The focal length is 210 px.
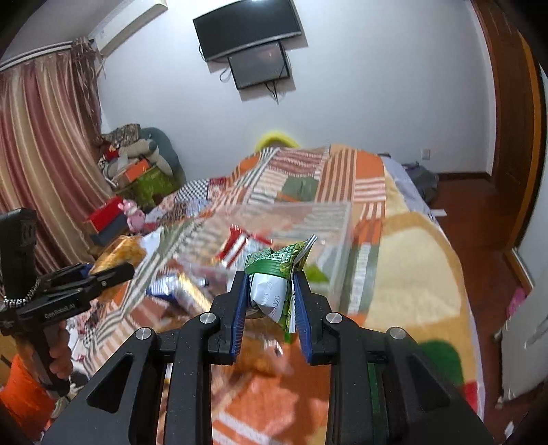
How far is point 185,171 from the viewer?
184.3cm

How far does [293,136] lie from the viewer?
4.950 ft

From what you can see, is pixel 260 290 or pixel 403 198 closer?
pixel 260 290

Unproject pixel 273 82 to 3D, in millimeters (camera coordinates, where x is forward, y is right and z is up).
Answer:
(1271, 44, 1045)

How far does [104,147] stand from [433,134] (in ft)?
9.960

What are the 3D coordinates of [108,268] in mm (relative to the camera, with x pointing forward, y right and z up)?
(166, -159, -41)

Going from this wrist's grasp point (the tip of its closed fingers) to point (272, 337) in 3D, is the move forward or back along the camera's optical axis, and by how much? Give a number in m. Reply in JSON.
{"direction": "forward", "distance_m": 0.107}

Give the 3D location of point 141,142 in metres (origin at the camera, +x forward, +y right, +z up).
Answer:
(1.520, -1.111, 0.749)

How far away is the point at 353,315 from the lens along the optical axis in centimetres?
24.3

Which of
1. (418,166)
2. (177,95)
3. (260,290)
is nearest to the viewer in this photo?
(260,290)

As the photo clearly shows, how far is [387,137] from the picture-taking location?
4.426 feet

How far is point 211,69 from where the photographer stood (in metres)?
1.254

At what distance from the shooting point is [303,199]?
2.153 ft

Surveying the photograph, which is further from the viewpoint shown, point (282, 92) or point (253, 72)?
point (282, 92)

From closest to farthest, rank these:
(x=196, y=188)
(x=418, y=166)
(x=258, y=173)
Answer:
1. (x=258, y=173)
2. (x=196, y=188)
3. (x=418, y=166)

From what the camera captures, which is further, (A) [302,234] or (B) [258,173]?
(B) [258,173]

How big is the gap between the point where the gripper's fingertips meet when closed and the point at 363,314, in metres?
0.181

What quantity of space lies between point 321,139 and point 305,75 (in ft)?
1.676

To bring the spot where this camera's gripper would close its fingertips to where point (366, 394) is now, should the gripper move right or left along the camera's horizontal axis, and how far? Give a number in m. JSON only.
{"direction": "right", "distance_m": 0.026}

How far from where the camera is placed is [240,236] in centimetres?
37.3

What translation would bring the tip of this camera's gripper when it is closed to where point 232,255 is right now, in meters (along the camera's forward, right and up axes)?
(0.213, -0.059, -0.009)

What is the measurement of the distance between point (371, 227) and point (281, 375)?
0.303 metres

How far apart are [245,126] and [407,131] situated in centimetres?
129.3

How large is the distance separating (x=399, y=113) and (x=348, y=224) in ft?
5.032

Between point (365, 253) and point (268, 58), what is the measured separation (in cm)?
144.5

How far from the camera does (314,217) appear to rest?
0.350 m

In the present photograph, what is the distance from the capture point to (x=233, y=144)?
1.624 m
